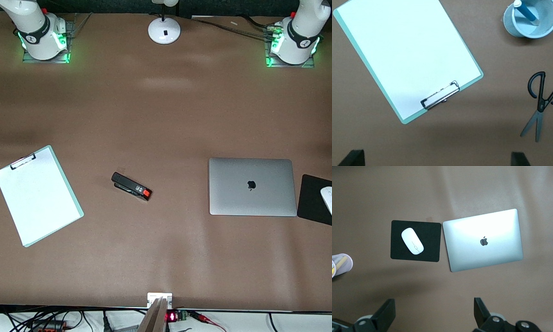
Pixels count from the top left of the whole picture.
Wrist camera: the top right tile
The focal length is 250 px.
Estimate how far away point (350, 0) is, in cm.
56.4
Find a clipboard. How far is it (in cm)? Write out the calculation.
Position in the image: (407, 37)
Endpoints: (368, 69), (449, 17)
Size in pixels = √((449 - 368)² + (69 - 17)²) = 96 px
Actual size ≈ 22.0 cm
Depth = focal length · actual size / size in pixels = 250 · 22.0 / 96 = 57.3 cm
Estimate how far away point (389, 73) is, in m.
0.57
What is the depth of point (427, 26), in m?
0.56
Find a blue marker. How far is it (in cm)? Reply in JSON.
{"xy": [526, 12], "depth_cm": 49.7}
